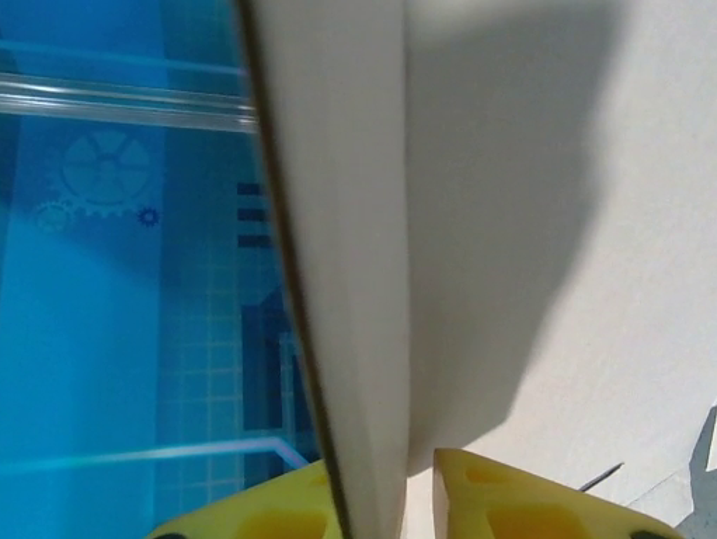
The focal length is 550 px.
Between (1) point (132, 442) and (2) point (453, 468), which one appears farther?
(1) point (132, 442)

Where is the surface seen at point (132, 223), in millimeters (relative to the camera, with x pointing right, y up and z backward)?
(-319, 65, -802)

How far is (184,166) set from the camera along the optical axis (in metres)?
0.847

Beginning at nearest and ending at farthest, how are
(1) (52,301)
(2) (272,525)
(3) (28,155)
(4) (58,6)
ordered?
(2) (272,525)
(4) (58,6)
(1) (52,301)
(3) (28,155)

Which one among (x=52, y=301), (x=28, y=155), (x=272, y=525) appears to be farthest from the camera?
(x=28, y=155)

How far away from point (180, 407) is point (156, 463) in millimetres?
74

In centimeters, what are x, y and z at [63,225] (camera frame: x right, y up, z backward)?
(-40.2, 6.1, -77.8)

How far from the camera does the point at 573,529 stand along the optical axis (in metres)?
0.065

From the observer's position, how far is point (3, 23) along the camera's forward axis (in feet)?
2.323

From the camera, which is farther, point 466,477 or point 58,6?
point 58,6

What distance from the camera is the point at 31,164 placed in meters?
0.792

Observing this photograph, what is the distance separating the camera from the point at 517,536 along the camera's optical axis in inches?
2.77

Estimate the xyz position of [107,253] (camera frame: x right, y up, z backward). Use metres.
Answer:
(-0.345, 0.022, -0.781)

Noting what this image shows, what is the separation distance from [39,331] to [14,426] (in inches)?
4.61

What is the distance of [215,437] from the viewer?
74.2 cm

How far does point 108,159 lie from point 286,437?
0.476 metres

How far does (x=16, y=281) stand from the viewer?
29.17 inches

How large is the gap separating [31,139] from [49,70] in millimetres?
99

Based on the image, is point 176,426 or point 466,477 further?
point 176,426

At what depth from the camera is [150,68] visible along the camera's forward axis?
0.797 m

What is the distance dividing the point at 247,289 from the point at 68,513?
0.350 metres

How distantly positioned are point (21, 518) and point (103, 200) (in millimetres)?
415

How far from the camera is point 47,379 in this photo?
715 millimetres
